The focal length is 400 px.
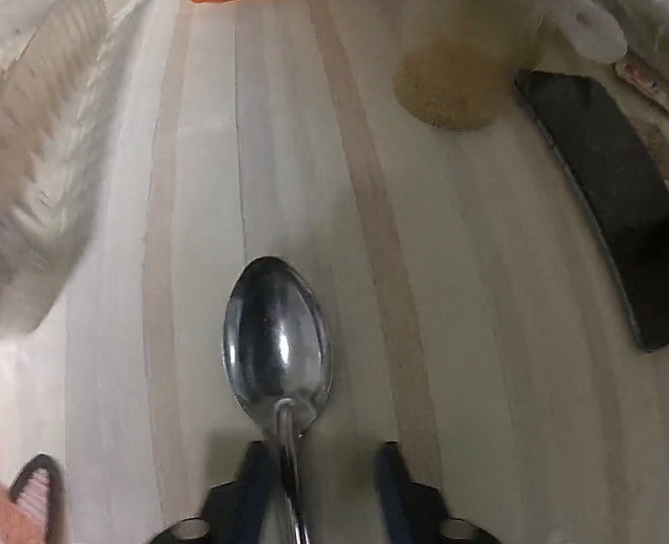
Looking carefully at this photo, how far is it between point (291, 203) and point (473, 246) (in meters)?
0.072

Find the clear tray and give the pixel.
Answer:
(21, 137)

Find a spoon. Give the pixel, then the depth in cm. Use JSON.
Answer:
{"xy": [279, 352], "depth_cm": 11.9}

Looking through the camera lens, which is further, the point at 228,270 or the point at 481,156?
the point at 481,156

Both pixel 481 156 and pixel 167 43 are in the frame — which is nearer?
pixel 481 156

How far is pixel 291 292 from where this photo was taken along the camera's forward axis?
0.124 meters

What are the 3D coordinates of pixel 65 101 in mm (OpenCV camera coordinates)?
(-157, -112, 187)

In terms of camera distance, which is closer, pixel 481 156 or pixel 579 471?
pixel 579 471

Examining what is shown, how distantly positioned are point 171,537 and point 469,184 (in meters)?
0.163

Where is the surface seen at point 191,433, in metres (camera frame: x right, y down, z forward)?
(-0.048, 0.053, 0.121)

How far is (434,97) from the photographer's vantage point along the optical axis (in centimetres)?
16.6

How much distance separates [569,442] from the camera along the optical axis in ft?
0.399

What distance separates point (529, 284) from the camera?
0.478 ft

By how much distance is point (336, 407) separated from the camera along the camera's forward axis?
0.126m

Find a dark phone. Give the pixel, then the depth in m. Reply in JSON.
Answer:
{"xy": [624, 209], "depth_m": 0.156}

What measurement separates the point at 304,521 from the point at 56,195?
18.1cm

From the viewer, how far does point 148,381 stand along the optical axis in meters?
0.128

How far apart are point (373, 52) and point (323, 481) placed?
8.17 inches

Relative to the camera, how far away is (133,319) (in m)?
0.137

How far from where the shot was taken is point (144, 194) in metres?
0.159
